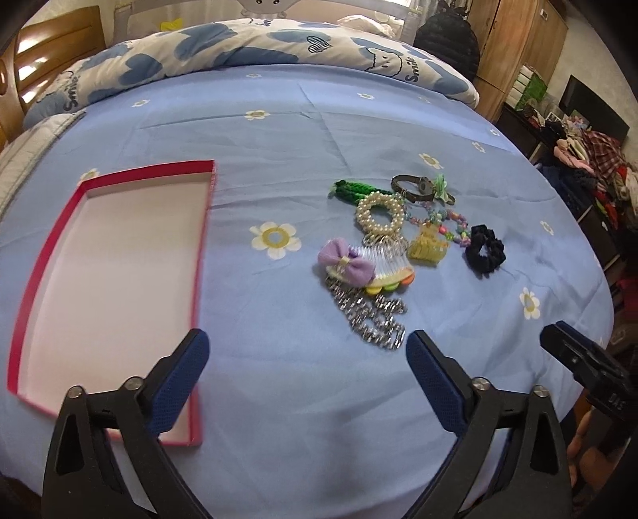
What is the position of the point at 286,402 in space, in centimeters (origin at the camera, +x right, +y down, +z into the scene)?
(-1.5, 9.5, 14.9)

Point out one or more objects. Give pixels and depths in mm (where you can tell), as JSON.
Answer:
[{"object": "silver chain", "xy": [375, 319]}, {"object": "blue bedsheet", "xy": [279, 160], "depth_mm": 312}, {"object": "watch", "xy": [419, 188], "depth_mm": 326}, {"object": "black scrunchie", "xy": [485, 248], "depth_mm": 269}, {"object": "red tray", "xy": [197, 246], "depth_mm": 217}, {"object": "purple bow", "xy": [347, 262], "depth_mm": 201}]

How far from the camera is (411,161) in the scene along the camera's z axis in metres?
0.367

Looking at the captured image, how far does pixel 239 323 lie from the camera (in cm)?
18.1

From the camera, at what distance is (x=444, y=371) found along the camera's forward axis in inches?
2.97

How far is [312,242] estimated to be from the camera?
0.238 m

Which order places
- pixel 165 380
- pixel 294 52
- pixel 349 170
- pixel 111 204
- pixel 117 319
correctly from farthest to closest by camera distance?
pixel 294 52, pixel 349 170, pixel 111 204, pixel 117 319, pixel 165 380

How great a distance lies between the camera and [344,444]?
0.133 metres

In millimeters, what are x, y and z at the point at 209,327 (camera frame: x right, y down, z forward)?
(-75, 50, 174)

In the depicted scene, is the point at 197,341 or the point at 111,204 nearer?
the point at 197,341

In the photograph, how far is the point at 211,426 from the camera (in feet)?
0.427

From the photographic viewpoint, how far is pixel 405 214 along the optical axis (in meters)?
0.282

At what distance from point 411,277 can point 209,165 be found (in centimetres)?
26.0

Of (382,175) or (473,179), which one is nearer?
(382,175)

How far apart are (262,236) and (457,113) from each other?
927mm

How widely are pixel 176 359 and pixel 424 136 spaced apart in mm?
571

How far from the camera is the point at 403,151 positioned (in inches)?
15.01

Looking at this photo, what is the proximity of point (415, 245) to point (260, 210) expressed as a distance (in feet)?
0.541
